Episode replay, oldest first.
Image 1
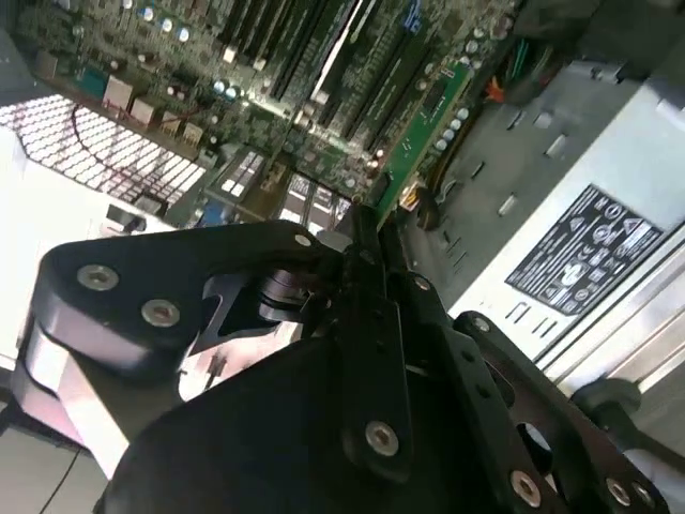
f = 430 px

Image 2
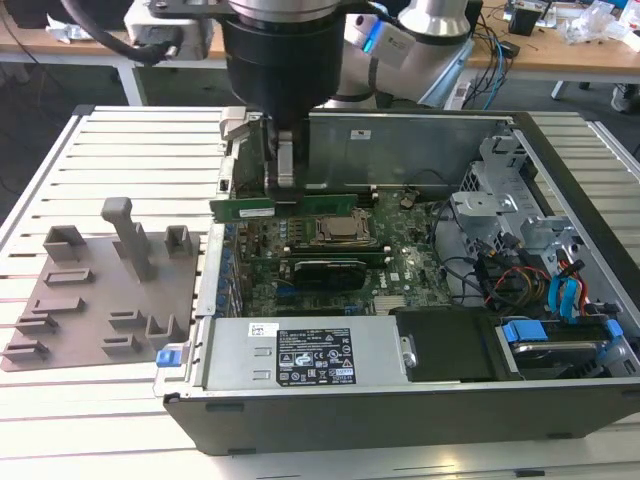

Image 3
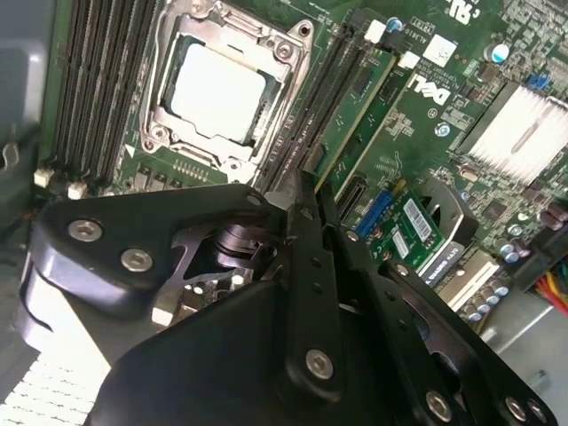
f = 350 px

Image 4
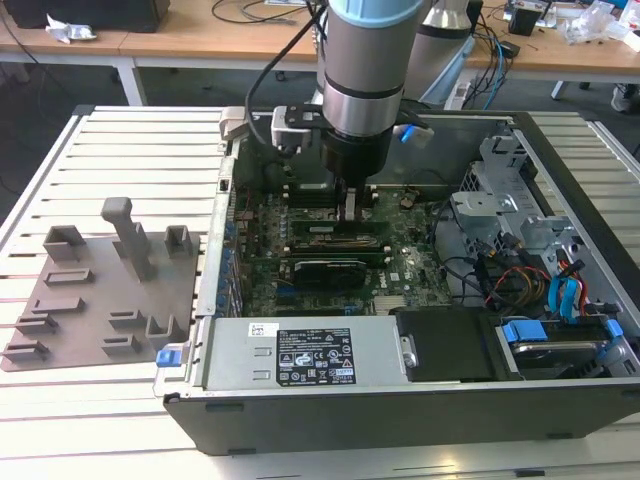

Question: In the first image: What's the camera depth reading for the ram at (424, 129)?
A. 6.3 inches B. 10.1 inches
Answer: A.

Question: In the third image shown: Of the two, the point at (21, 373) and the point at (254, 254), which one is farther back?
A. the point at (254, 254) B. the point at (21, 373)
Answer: B.

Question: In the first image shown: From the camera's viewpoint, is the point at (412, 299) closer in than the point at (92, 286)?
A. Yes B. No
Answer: B.

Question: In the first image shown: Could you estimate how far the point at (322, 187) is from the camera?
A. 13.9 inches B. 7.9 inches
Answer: A.

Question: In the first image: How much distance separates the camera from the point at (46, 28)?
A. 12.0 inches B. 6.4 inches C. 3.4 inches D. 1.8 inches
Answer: A.

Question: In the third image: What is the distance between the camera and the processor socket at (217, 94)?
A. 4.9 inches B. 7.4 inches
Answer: B.

